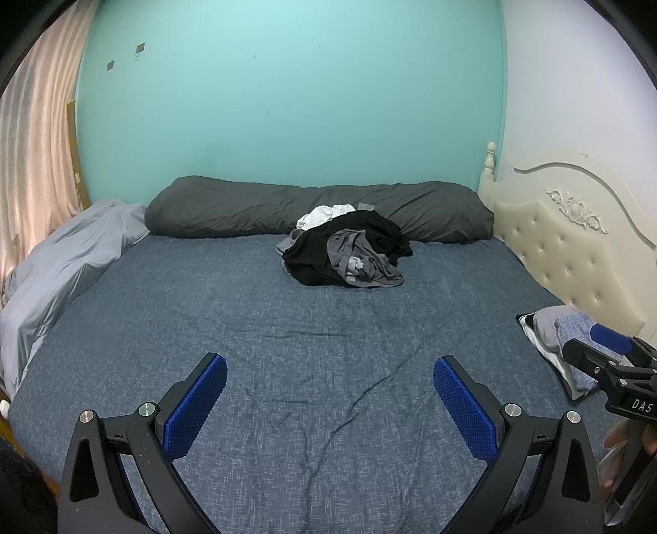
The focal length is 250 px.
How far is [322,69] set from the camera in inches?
37.76

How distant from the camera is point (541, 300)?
78.6 cm

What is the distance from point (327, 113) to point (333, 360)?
1.161 meters

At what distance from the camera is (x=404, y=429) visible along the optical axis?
0.444 meters

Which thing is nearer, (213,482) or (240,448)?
(213,482)

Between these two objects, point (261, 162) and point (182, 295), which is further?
point (261, 162)

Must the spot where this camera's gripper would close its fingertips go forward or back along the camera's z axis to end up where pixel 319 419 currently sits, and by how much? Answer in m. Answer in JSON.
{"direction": "forward", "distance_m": 0.334}

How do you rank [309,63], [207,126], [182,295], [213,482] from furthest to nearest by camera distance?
[207,126] → [309,63] → [182,295] → [213,482]

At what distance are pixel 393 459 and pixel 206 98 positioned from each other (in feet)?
5.379

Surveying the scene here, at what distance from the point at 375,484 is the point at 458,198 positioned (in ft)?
4.154

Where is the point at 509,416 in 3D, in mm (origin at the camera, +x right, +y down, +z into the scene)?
(61, 46, 61)

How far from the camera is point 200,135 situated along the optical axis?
108.7 centimetres

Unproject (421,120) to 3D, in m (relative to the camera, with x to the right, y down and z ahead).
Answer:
(0.493, -0.872, 1.122)

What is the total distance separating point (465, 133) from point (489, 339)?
1186 millimetres

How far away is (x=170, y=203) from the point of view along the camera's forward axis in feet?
3.246

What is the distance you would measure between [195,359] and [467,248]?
4.064ft

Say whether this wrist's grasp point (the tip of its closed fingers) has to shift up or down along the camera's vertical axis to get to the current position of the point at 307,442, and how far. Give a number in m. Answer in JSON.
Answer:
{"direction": "down", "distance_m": 0.279}

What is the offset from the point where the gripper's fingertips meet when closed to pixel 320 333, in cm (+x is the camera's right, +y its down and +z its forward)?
(-2.5, 10.6, 53.6)

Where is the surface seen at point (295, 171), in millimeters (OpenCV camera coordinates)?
(-183, -574, 1253)

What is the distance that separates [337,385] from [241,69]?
146.0 cm

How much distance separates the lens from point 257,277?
862mm

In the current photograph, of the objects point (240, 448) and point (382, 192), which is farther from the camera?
point (382, 192)

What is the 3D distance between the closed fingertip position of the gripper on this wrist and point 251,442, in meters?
0.417

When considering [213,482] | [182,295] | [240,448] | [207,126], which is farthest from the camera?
[207,126]

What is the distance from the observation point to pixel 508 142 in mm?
1089

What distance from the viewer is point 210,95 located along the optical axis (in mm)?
974

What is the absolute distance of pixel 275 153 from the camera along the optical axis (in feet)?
3.911
